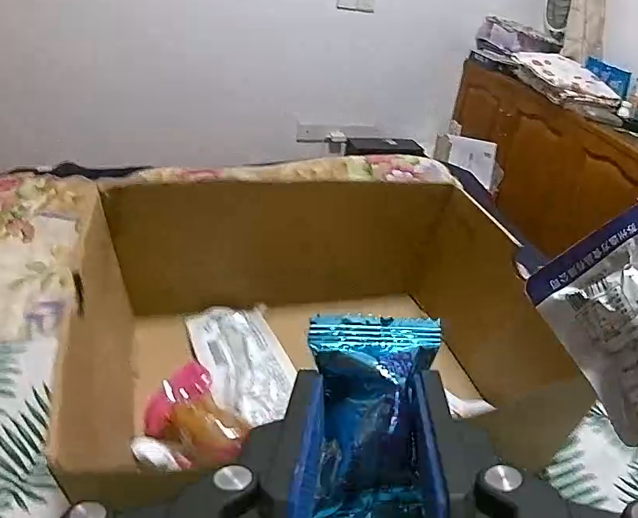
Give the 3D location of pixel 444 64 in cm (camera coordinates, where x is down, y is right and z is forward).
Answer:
(-92.4, 57.6, 209.9)

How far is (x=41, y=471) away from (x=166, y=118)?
182.1cm

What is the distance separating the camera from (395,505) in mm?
105

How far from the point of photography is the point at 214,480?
8.2 centimetres

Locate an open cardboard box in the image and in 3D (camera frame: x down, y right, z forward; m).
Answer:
(280, 250), at (-0.007, -0.033, 0.410)

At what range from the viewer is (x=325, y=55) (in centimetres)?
192.7

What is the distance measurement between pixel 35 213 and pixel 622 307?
3.711 ft

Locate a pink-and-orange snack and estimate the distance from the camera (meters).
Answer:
(186, 415), 0.292 meters

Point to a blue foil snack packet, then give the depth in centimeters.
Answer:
[372, 415], 11.6 centimeters

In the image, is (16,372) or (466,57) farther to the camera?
(466,57)

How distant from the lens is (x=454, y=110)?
2237 millimetres

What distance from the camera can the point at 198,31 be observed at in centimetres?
170.9

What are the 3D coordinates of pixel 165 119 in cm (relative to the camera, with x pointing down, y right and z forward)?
(-57.2, -64.6, 187.8)

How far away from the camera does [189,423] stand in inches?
11.30

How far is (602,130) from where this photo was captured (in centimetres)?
140.7

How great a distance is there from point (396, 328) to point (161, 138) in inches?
78.50

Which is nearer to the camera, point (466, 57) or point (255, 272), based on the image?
point (255, 272)

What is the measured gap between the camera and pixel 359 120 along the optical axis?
2.167 m

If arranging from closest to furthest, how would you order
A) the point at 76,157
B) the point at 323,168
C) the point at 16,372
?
the point at 16,372 < the point at 323,168 < the point at 76,157

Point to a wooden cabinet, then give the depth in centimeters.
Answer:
[590, 164], 146.9 centimeters

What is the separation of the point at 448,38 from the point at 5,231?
1956 millimetres
